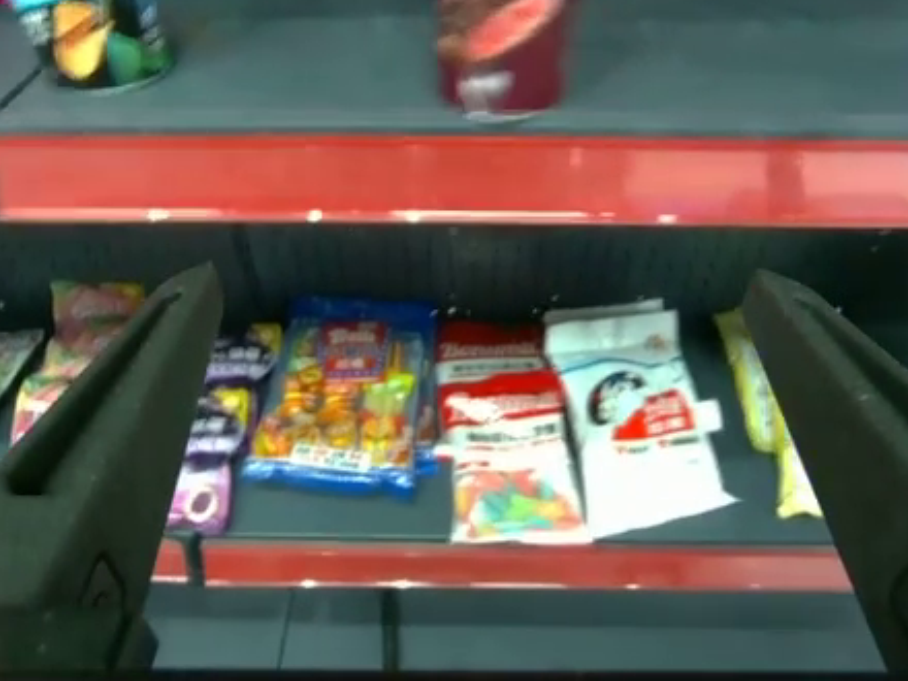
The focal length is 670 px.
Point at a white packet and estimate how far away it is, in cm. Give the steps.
Pixel: (640, 422)
Edge pixels: (617, 317), (667, 521)
Apparent size = √((667 - 617)² + (521 - 317)²) = 210 px
Actual size ≈ 21.3 cm
Depth = focal length · actual size / apparent size = 670 · 21.3 / 210 = 68.0 cm
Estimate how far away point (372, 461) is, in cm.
62.8
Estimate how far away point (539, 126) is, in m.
0.308
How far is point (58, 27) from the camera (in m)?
0.325
